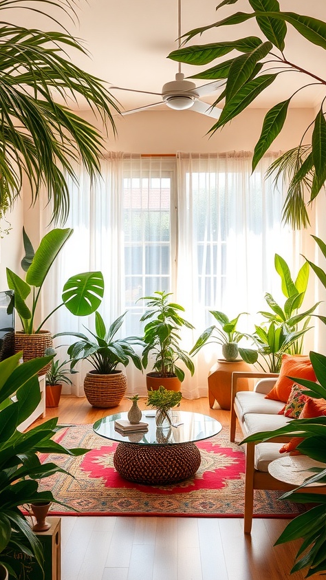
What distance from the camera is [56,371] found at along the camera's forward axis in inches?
234

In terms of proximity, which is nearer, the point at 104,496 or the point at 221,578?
the point at 221,578

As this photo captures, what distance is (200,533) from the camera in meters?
3.08

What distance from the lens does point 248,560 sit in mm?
2793

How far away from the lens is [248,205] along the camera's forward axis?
6083mm

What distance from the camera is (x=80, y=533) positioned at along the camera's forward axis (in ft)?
10.1

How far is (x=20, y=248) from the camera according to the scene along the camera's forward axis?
6.21 metres

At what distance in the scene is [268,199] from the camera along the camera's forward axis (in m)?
6.10

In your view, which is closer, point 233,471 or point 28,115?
point 28,115

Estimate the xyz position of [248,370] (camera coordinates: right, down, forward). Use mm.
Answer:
(847, 796, 5848)

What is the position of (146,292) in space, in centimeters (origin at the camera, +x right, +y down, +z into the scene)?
(-18, 3, 626)

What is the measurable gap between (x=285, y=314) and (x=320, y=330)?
1.61 feet

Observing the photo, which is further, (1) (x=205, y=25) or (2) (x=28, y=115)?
(1) (x=205, y=25)

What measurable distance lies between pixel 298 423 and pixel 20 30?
1.28 metres

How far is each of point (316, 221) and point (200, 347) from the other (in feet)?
5.64

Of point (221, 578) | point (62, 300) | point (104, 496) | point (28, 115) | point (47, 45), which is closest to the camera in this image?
point (28, 115)

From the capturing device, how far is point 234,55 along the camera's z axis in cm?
465

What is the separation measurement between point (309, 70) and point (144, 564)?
4.01 meters

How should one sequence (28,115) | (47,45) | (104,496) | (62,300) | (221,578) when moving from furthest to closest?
(62,300)
(47,45)
(104,496)
(221,578)
(28,115)

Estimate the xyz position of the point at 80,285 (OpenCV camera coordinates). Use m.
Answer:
(-0.79, -0.05, 5.69)

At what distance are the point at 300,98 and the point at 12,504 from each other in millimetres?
5002

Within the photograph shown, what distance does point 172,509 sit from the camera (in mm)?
3359

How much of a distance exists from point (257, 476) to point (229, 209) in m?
3.57
